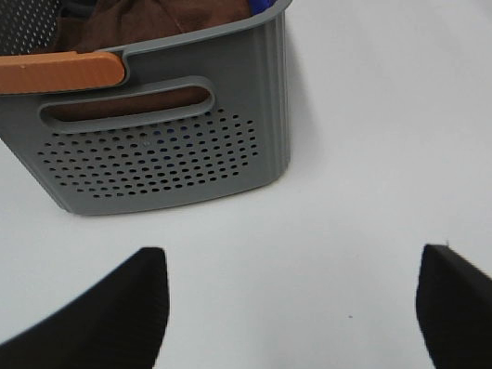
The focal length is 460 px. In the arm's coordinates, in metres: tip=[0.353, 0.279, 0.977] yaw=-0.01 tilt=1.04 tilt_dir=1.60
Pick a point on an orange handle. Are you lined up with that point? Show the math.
Orange handle: at (58, 72)
Going straight down, the gripper lands: below the image
Error right in the image: about -0.147 m
Error up in the image: about 0.170 m
Image right, in the arm's axes = (cos(yaw), sin(yaw)) = (cos(-0.01), sin(-0.01)) = (1.000, -0.010)
Image up, in the arm's axes = (-sin(yaw), cos(yaw)) = (0.010, 1.000)
Move = error right * image right + error up * image up = -0.147 * (1.000, -0.010) + 0.170 * (0.010, 1.000) = (-0.145, 0.171) m
Goal = tip + move = (0.353, 0.279) + (-0.145, 0.171) = (0.208, 0.450) m
Distance to move = sqrt((-0.145)^2 + 0.171^2) = 0.224 m
Lined up (within 0.02 m)? 0.224 >= 0.02, so no
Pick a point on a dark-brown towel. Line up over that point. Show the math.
Dark-brown towel: at (155, 3)
Going straight down, the gripper lands: below the image
Error right in the image: about -0.142 m
Error up in the image: about 0.357 m
Image right, in the arm's axes = (cos(yaw), sin(yaw)) = (cos(-0.01), sin(-0.01)) = (1.000, -0.010)
Image up, in the arm's axes = (-sin(yaw), cos(yaw)) = (0.010, 1.000)
Move = error right * image right + error up * image up = -0.142 * (1.000, -0.010) + 0.357 * (0.010, 1.000) = (-0.138, 0.358) m
Goal = tip + move = (0.353, 0.279) + (-0.138, 0.358) = (0.215, 0.637) m
Distance to move = sqrt((-0.138)^2 + 0.358^2) = 0.384 m
Lined up to begin with (within 0.02 m)? 0.384 >= 0.02, so no
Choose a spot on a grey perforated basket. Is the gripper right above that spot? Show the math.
Grey perforated basket: at (155, 161)
Going straight down, the gripper lands: below the image
Error right in the image: about -0.120 m
Error up in the image: about 0.184 m
Image right, in the arm's axes = (cos(yaw), sin(yaw)) = (cos(-0.01), sin(-0.01)) = (1.000, -0.010)
Image up, in the arm's axes = (-sin(yaw), cos(yaw)) = (0.010, 1.000)
Move = error right * image right + error up * image up = -0.120 * (1.000, -0.010) + 0.184 * (0.010, 1.000) = (-0.118, 0.185) m
Goal = tip + move = (0.353, 0.279) + (-0.118, 0.185) = (0.235, 0.464) m
Distance to move = sqrt((-0.118)^2 + 0.185^2) = 0.219 m
Lined up (within 0.02 m)? 0.219 >= 0.02, so no
